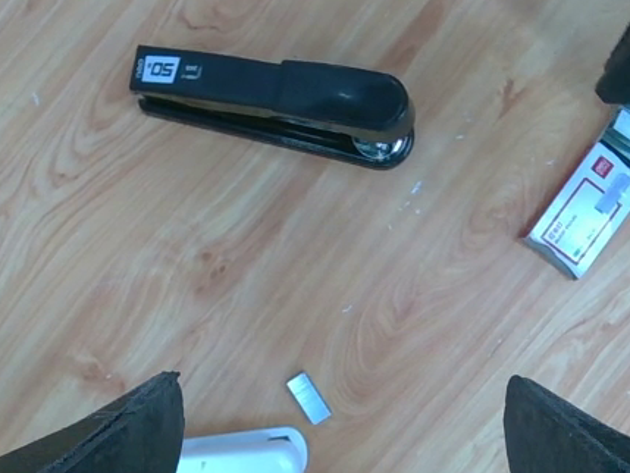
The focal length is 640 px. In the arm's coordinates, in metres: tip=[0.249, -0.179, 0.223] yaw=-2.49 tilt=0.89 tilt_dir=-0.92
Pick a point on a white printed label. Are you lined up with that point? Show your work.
White printed label: pixel (160, 65)
Where the gripper would land, going straight down: (342, 342)
Offset right in the picture ~ -0.093 m
Offset up in the picture ~ 0.140 m
Picture right, in the arm's axes = (cos(yaw), sin(yaw)) = (cos(-2.49), sin(-2.49)) = (-0.795, -0.606)
Picture up, in the arm's axes = (-sin(yaw), cos(yaw)) = (0.606, -0.795)
Move = offset right * picture right + offset up * picture up = -0.093 * (-0.795, -0.606) + 0.140 * (0.606, -0.795) = (0.159, -0.055) m
Target = tip + move = (0.249, -0.179) + (0.159, -0.055) = (0.408, -0.234) m
Distance to move = sqrt(0.159**2 + (-0.055)**2) = 0.168 m
Lined up (within 0.02 m)? 0.168 >= 0.02, so no
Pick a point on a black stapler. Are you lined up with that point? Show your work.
Black stapler: pixel (325, 109)
Where the gripper would land, going straight down: (342, 342)
Offset right in the picture ~ -0.009 m
Offset up in the picture ~ 0.111 m
Picture right, in the arm's axes = (cos(yaw), sin(yaw)) = (cos(-2.49), sin(-2.49)) = (-0.795, -0.606)
Picture up, in the arm's axes = (-sin(yaw), cos(yaw)) = (0.606, -0.795)
Move = offset right * picture right + offset up * picture up = -0.009 * (-0.795, -0.606) + 0.111 * (0.606, -0.795) = (0.074, -0.083) m
Target = tip + move = (0.249, -0.179) + (0.074, -0.083) = (0.323, -0.262) m
Distance to move = sqrt(0.074**2 + (-0.083)**2) = 0.111 m
Lined up (within 0.02 m)? 0.111 >= 0.02, so no
